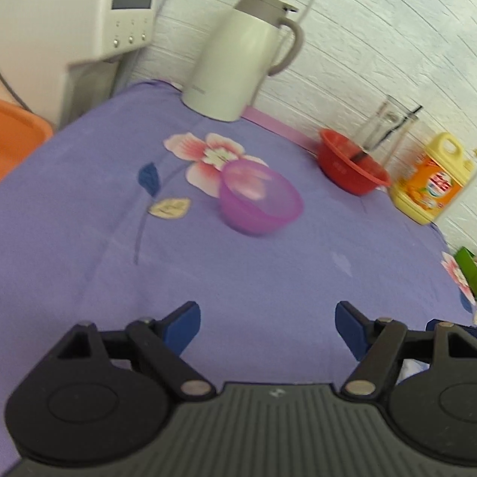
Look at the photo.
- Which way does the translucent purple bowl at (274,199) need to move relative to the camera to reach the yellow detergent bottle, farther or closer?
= farther
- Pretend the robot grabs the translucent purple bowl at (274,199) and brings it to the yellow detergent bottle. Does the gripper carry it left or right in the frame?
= right
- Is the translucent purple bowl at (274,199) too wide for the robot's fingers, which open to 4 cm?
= Yep.
